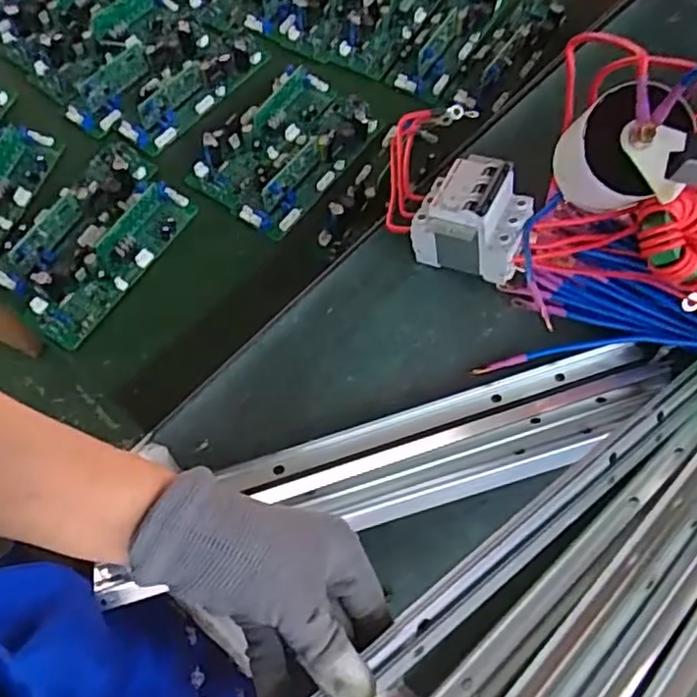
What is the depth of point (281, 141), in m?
0.644
